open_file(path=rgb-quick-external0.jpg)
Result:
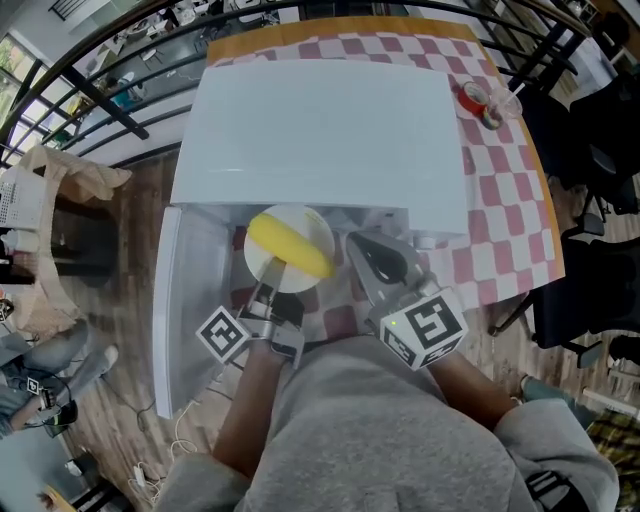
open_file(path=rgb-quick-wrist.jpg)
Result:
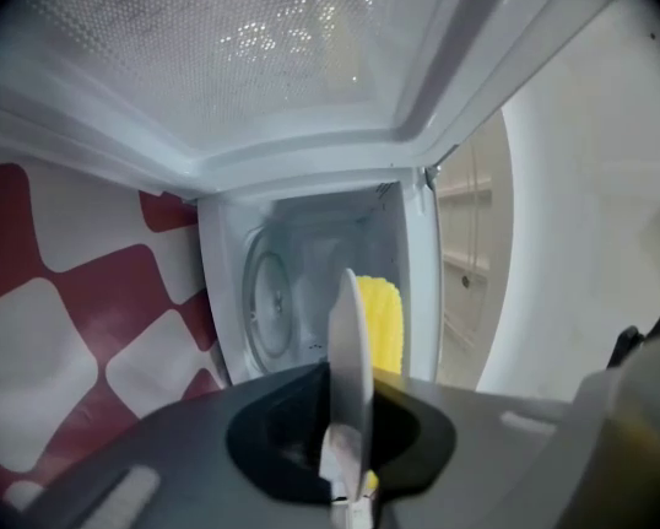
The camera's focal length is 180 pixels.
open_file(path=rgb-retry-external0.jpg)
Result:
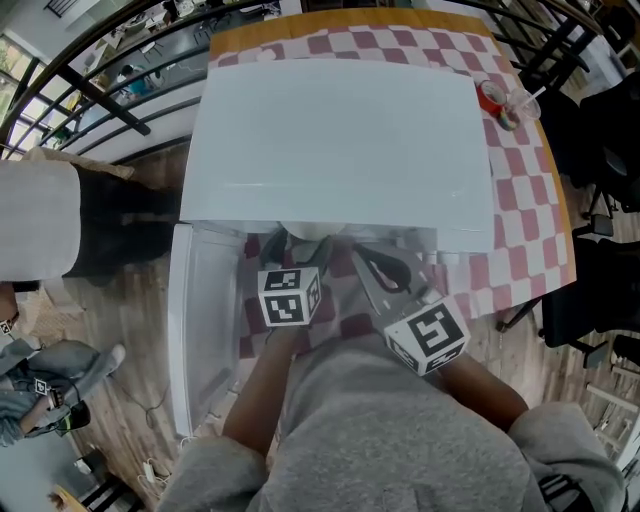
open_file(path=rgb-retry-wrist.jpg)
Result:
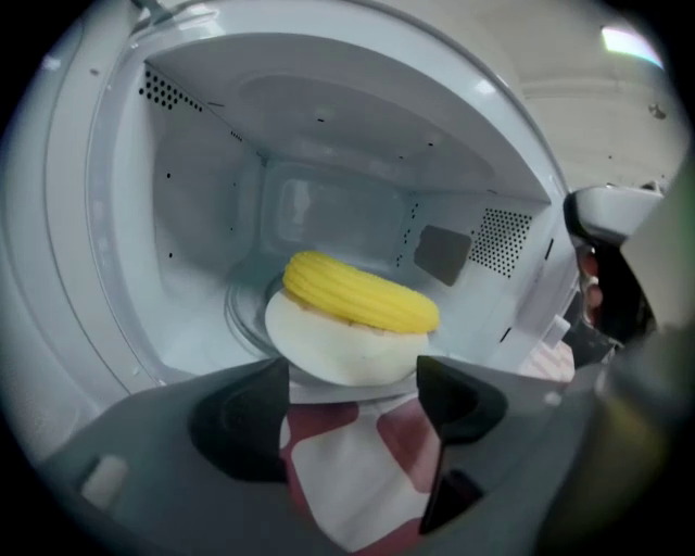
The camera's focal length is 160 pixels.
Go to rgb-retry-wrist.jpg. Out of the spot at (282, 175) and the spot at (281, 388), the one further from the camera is the spot at (282, 175).
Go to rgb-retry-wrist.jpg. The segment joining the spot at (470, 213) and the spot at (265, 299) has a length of 263 millimeters.
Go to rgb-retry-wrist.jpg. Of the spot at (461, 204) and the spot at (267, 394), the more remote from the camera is the spot at (461, 204).
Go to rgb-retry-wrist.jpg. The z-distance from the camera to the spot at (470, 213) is 174 millimeters.
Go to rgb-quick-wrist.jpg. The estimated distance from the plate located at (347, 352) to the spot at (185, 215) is 209 millimeters.
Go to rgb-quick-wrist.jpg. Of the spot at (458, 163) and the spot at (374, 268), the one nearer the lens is the spot at (374, 268).
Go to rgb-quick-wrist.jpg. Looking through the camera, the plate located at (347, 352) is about 91 millimeters away.
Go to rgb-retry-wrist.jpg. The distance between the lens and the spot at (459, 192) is 193 millimeters.
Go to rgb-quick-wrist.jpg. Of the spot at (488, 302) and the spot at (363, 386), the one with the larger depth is the spot at (488, 302).
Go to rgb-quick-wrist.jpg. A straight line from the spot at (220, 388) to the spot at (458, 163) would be 4034 millimeters long.
